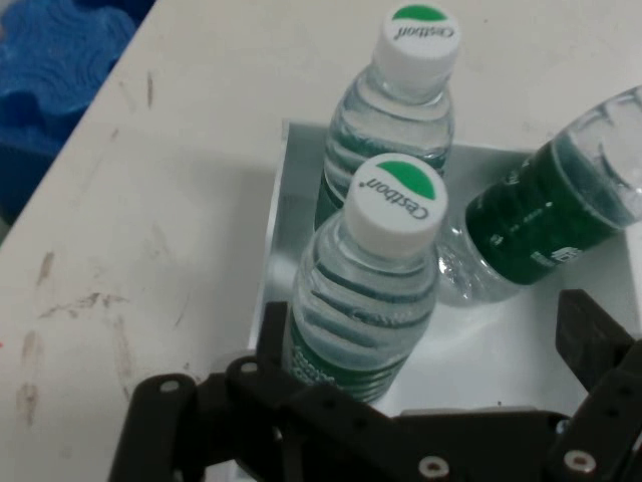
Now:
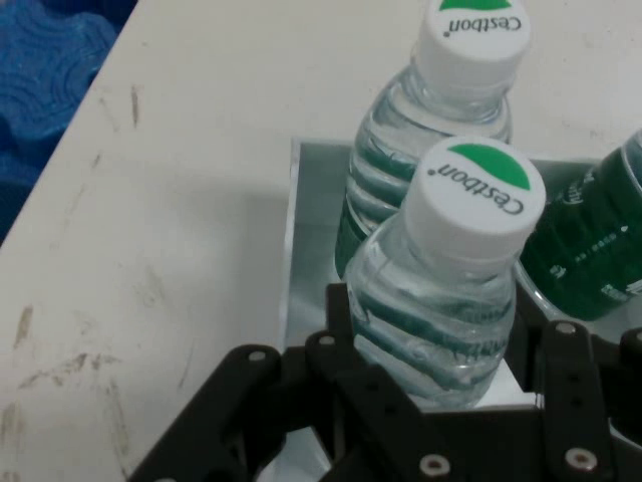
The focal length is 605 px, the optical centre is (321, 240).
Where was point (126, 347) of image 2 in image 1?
[133, 291]
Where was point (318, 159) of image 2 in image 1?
[303, 137]
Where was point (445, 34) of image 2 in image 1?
[395, 38]
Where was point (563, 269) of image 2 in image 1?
[500, 237]
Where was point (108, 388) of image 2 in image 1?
[116, 322]
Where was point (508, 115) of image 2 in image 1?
[449, 100]
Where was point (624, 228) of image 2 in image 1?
[548, 204]
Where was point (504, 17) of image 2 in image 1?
[440, 27]
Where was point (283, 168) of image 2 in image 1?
[276, 150]
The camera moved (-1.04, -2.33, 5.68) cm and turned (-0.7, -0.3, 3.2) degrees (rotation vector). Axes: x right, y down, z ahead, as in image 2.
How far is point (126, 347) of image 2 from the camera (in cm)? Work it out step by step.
Match in image 1: (133, 291)
Lens distortion: small
Without the rotation = (133, 291) rotated by (0.7, 0.3, -3.2) degrees = (140, 294)
Shift in y = 294 - 347 = -53 px
Pixels from centre = 294 - 240 = 54 px
Depth = (focal length * move down - pixels from centre * move ahead) / shift = (605 * (-2.33) - 54 * 5.68) / (-53) = (-1409.65 - 306.72) / (-53) = -1716.37 / (-53) = 32.4 cm
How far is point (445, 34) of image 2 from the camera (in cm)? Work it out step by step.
Match in image 1: (395, 38)
Lens distortion: small
Without the rotation = (395, 38) rotated by (0.7, 0.3, -3.2) degrees = (387, 26)
Shift in x = 387 - 445 = -58 px
Pixels from centre = 387 - 321 = 66 px
Depth = (focal length * move right - pixels from centre * move ahead) / shift = (605 * (-1.04) - 66 * 5.68) / (-58) = (-629.2 - 374.88) / (-58) = -1004.08 / (-58) = 17.3 cm
